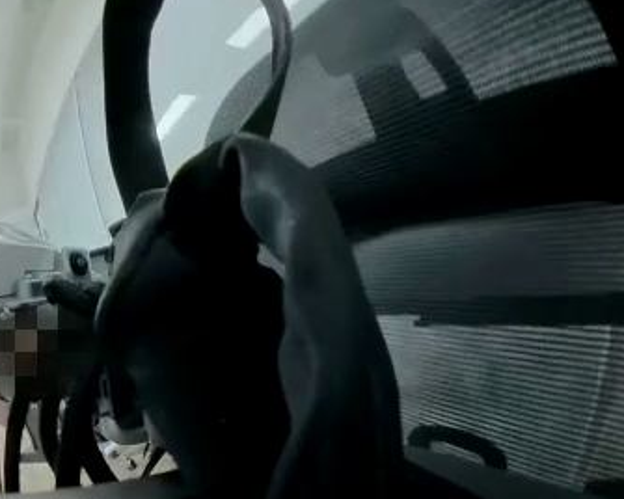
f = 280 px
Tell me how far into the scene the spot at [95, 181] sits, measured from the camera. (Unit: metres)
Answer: 1.61 meters.
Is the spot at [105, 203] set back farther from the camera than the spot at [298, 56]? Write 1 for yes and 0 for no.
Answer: 1
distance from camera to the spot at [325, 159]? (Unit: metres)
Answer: 0.24 meters.
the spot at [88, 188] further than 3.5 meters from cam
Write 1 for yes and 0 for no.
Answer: 0
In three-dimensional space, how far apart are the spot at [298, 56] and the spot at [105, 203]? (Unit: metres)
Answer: 1.90 meters.
